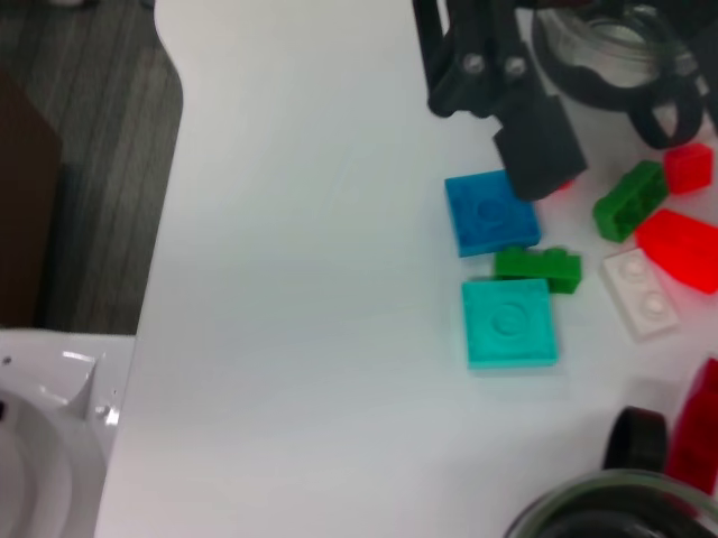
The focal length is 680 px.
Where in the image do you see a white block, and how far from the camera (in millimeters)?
(640, 295), 255 millimeters

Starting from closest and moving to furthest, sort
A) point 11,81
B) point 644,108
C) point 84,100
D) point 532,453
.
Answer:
point 532,453 < point 644,108 < point 11,81 < point 84,100

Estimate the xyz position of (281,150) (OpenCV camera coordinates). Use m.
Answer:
(-0.037, -0.054, 0.299)

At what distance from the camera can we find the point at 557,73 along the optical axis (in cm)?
27.7

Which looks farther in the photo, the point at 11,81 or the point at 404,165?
the point at 11,81

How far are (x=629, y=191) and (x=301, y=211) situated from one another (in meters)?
0.131

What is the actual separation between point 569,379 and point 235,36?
217 mm

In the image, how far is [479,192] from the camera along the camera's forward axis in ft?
0.885

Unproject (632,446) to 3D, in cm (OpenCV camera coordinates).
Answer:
(8.2, 5.4, 21.2)

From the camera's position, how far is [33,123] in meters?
1.111

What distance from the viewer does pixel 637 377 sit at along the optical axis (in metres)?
0.250

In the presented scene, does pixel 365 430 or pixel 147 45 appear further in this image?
pixel 147 45

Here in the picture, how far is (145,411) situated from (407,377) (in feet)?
0.327

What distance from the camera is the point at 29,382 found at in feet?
2.084

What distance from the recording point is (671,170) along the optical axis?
0.903 ft

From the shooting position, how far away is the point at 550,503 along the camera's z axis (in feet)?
0.676

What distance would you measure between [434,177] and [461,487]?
0.125m

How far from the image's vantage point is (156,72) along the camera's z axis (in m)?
1.274
